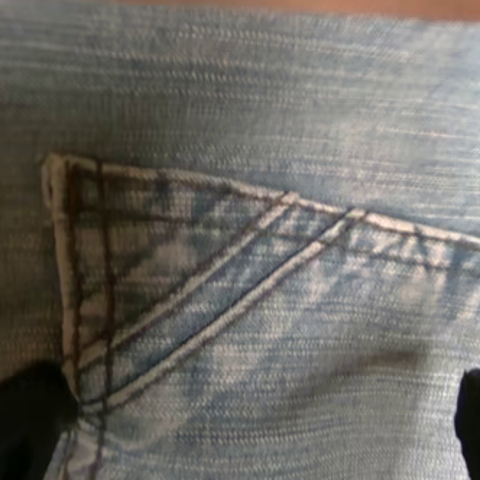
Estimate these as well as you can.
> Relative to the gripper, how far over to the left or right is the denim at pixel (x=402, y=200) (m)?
right: 0.034 meters
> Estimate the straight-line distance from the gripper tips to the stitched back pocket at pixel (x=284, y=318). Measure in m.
roughly 0.018 meters
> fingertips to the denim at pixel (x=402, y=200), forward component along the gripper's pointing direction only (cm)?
roughly 3.1 centimeters
